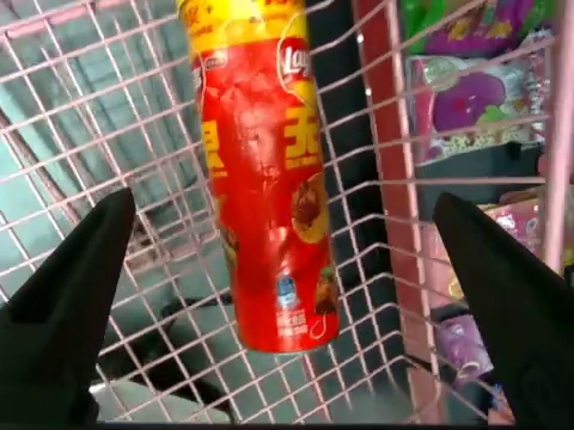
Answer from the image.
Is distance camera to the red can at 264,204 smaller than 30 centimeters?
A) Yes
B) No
A)
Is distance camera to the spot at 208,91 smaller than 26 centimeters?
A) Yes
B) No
A)
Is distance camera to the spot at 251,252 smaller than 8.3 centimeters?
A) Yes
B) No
B)
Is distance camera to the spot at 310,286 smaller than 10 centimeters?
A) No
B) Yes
A)
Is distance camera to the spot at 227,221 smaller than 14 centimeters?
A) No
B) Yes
A)
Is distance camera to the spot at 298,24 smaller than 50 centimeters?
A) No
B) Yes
B)
